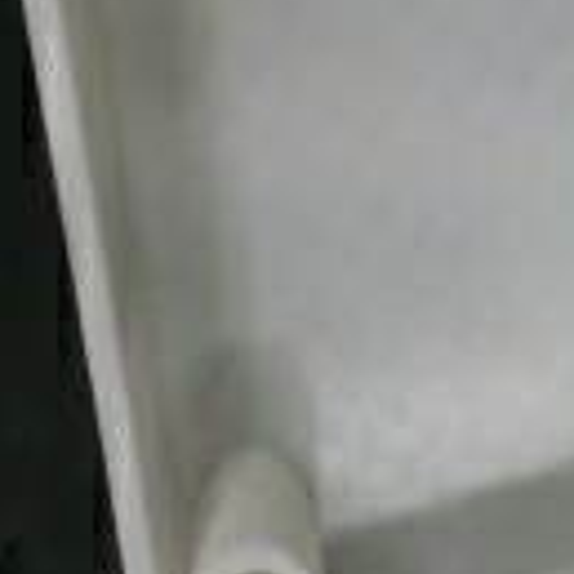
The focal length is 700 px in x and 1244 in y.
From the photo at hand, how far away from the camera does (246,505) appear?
0.164 meters

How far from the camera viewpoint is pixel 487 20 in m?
0.160

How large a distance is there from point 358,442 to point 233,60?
6.3 cm

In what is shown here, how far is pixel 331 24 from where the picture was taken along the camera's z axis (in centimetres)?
15.8

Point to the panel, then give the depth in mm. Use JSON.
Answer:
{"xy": [398, 153], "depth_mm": 165}

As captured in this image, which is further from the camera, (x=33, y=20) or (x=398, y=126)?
(x=398, y=126)

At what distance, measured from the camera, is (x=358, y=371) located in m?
0.176

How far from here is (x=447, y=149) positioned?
0.165 meters

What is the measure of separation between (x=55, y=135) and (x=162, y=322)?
0.145ft

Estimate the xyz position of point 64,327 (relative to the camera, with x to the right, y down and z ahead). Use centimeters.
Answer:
(-5.4, 0.5, 17.1)

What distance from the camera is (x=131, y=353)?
153 mm

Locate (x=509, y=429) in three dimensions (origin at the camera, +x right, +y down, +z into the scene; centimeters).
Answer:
(5.7, 2.0, 18.0)

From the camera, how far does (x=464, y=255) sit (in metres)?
0.171

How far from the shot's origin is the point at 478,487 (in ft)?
0.601

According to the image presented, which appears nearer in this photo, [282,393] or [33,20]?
[33,20]

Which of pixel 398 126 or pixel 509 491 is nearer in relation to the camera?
pixel 398 126

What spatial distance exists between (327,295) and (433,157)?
1.24 inches

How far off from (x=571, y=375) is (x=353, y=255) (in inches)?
2.30
